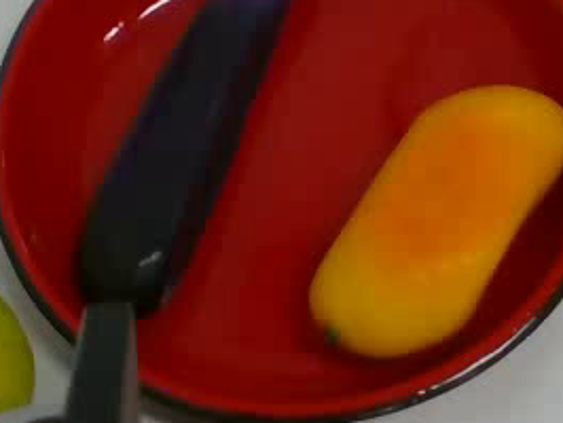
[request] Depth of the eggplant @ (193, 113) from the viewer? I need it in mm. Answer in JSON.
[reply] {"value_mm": 483}
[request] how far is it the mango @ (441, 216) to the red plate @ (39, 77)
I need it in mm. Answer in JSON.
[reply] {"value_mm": 164}
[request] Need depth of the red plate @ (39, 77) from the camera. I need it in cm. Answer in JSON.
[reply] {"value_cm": 48.9}
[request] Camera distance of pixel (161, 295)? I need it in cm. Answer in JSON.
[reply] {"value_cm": 46.5}
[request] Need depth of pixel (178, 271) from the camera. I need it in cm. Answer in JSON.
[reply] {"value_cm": 47.0}
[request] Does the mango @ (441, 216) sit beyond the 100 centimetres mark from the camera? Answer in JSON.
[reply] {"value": false}
